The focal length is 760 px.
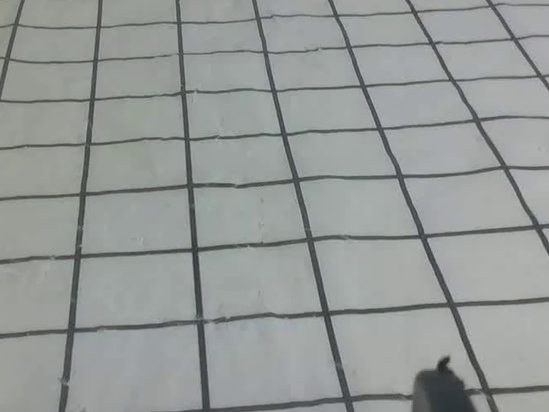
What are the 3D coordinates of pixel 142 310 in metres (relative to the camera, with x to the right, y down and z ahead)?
(-0.052, 0.041, 0.293)

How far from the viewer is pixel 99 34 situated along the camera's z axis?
45.2 centimetres

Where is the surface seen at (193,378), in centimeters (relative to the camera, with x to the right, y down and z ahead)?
(-2.9, 6.2, 26.9)

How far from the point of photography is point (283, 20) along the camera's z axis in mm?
467

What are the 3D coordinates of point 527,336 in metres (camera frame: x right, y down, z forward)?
(0.093, 0.048, 0.287)

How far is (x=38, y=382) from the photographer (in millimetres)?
267

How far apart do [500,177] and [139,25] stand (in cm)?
23.4

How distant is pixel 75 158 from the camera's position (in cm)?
36.3

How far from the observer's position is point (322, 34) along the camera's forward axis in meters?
0.45

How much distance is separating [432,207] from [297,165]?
0.07 metres

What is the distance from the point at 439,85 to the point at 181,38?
150mm

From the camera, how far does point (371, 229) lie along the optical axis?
12.96 inches

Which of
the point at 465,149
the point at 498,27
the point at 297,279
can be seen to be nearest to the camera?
the point at 297,279

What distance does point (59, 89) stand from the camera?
0.41 meters

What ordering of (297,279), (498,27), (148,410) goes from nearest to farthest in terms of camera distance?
(148,410)
(297,279)
(498,27)

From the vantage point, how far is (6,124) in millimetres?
383

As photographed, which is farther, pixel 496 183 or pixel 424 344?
pixel 496 183

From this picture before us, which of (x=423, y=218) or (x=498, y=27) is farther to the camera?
(x=498, y=27)

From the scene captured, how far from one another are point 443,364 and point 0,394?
0.516 feet

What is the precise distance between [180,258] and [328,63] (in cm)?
16.8

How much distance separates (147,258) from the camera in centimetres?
31.4

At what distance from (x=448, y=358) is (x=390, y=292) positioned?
0.139 feet

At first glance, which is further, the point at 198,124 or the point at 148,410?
the point at 198,124
